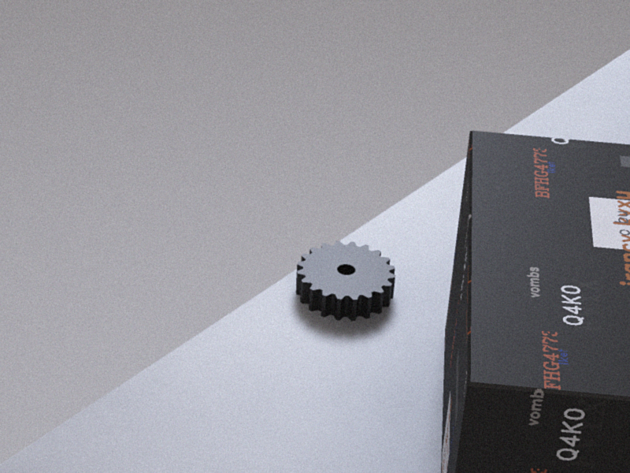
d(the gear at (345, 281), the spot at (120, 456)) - 106 mm
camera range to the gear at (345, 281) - 576 mm
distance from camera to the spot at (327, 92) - 2365 mm
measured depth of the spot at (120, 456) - 513 mm
